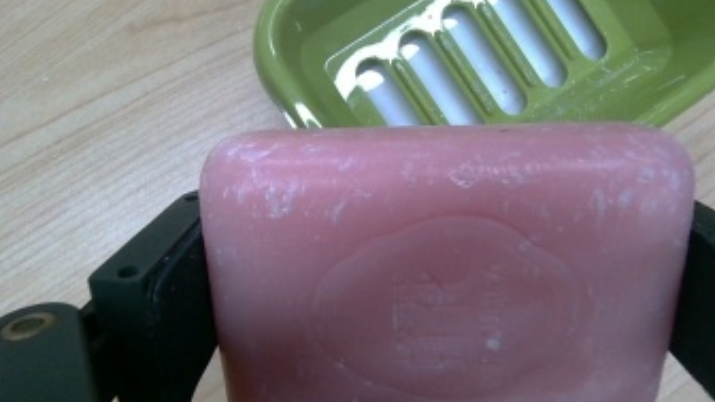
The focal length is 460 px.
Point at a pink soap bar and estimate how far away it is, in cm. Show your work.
Pixel: (447, 260)
Opposite edges: (211, 284), (679, 273)
Size in the image = sqrt((679 - 211)^2 + (284 - 273)^2) = 468 px
Real size: about 7.6 cm
Distance = focal length * real size / size in the image = 460 * 7.6 / 468 = 7.5 cm
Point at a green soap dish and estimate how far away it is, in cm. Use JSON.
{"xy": [411, 35], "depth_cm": 14.9}
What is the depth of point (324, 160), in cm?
7.0
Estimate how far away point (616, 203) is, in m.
0.069
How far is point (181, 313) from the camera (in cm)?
7.4
